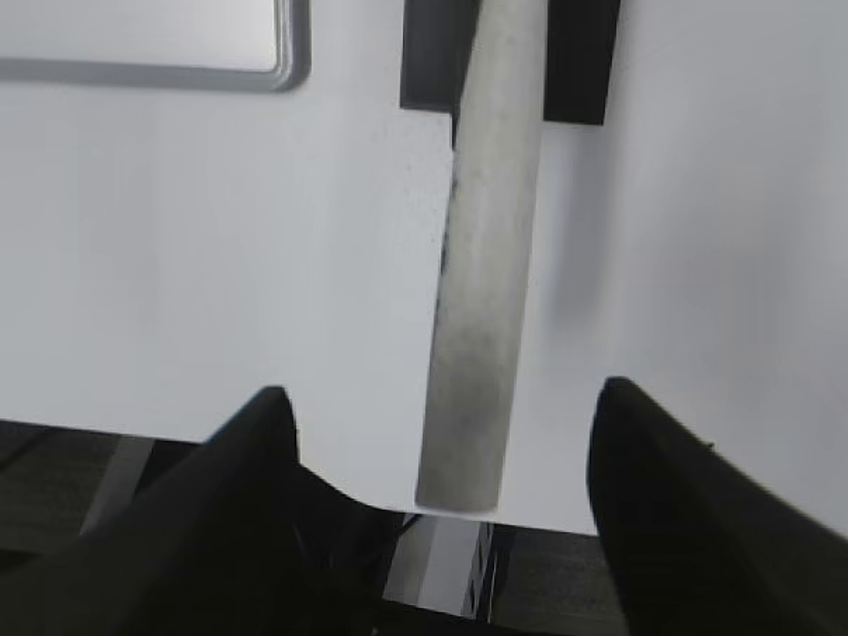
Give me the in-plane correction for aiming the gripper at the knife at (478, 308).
Right: 0.7 centimeters; up: 1.3 centimeters
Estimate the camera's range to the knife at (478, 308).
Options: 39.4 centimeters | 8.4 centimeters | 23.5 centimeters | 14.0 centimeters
14.0 centimeters
